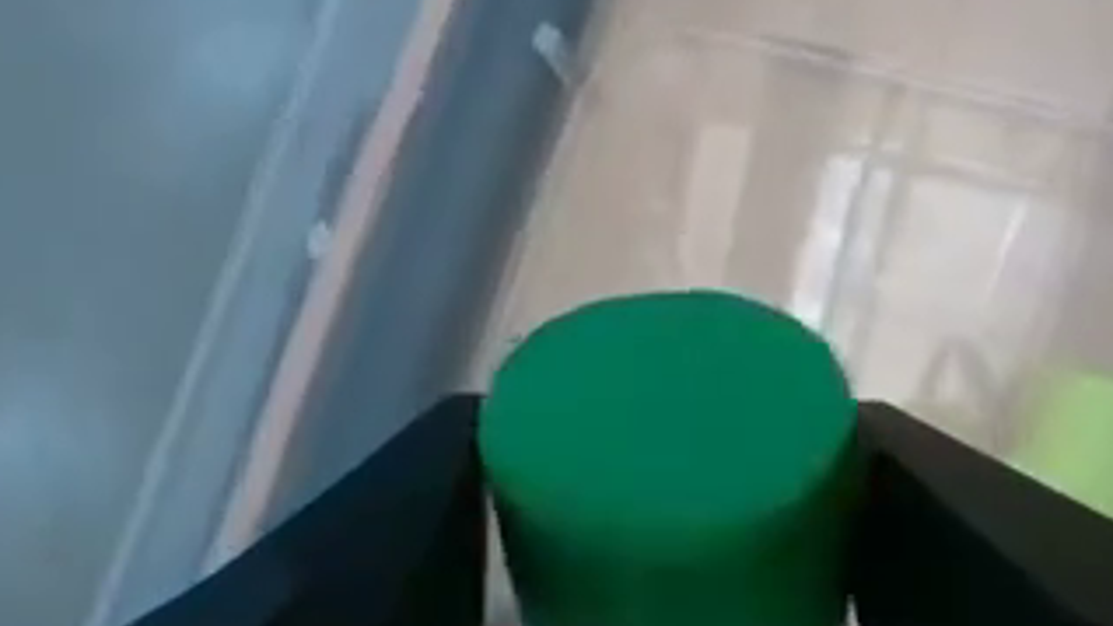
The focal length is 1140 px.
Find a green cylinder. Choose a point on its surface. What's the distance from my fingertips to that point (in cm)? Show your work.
Where the fingertips would meet: pixel (636, 454), depth ≈ 11.0 cm
Green cylinder: pixel (673, 466), depth ≈ 8.7 cm
Forward = object depth − fingertip depth = 8.7 − 11.0 = -2.3 cm
Right of the fingertips ≈ 0.1 cm
Down from the fingertips ≈ -0.3 cm
Total distance = √(forward² + right² + down²) = √((-2.3)² + 0.1² + (-0.3)²) = 2.3 cm
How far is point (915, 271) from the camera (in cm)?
20.2
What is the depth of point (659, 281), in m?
0.215
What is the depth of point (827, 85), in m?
0.213
